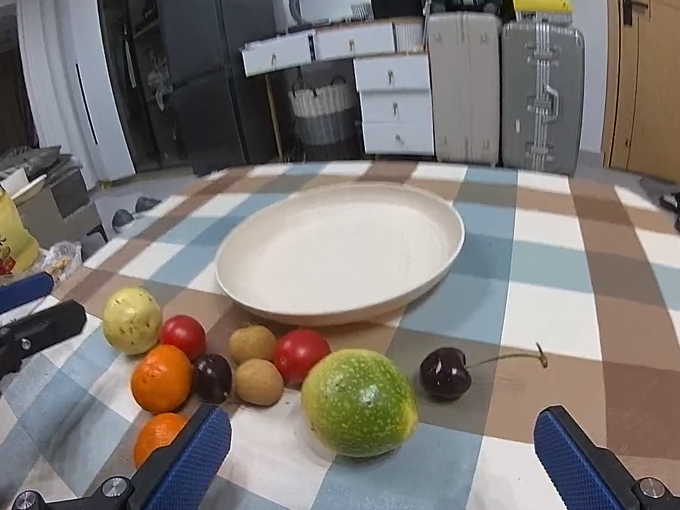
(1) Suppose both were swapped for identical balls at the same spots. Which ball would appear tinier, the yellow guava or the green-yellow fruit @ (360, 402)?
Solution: the yellow guava
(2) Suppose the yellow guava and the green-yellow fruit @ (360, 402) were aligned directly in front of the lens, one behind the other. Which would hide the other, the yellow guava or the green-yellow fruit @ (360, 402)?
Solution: the green-yellow fruit
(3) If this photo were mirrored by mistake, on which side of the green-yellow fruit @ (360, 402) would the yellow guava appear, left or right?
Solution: right
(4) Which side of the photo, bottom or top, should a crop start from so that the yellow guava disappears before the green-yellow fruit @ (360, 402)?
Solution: top
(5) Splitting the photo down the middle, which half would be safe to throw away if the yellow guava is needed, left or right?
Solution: right
